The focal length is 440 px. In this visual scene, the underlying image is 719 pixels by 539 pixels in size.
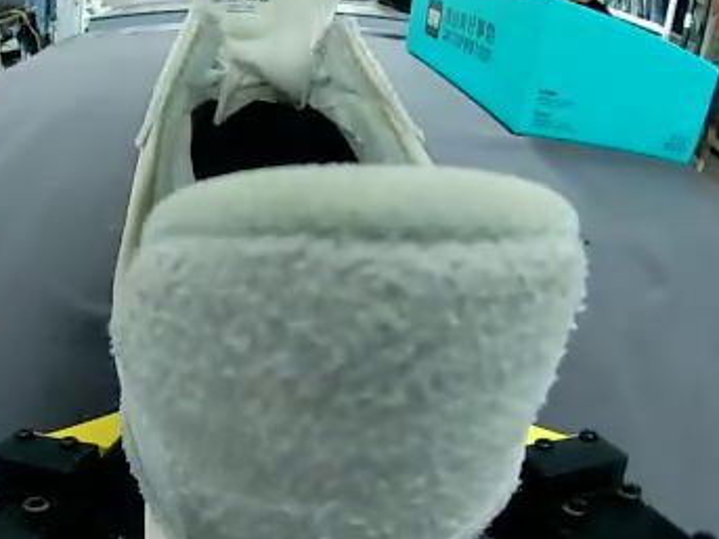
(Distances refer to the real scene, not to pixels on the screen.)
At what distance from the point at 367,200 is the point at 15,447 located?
7.7 cm

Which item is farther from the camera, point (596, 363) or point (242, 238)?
point (596, 363)

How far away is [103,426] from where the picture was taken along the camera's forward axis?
0.08 metres

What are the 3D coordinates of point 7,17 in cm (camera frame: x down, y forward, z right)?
(-117.0, 129.4, -159.7)

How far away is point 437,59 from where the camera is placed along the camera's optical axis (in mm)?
544

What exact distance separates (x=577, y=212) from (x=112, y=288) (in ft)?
0.95

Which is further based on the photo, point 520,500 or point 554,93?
point 554,93

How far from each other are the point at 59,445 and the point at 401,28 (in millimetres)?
1010

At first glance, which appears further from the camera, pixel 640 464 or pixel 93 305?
pixel 93 305

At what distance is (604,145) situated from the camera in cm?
41.5

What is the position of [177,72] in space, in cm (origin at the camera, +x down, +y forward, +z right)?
(-5.2, 10.1, -4.7)

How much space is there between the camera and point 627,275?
0.23m

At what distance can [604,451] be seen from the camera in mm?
74

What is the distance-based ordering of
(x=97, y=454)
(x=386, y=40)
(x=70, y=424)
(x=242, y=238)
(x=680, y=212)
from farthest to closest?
1. (x=386, y=40)
2. (x=680, y=212)
3. (x=70, y=424)
4. (x=97, y=454)
5. (x=242, y=238)

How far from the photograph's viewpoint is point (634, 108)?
0.39m

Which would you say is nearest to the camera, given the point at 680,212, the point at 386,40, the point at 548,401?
the point at 548,401

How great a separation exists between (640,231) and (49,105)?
0.54 meters

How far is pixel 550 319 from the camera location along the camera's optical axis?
53 millimetres

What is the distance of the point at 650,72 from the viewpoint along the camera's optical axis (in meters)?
0.36

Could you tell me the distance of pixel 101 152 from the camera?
26.9 cm

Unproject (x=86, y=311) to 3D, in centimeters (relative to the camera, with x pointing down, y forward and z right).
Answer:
(1.9, 15.8, -11.3)

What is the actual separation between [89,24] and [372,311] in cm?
133.1

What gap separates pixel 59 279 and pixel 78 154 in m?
0.15
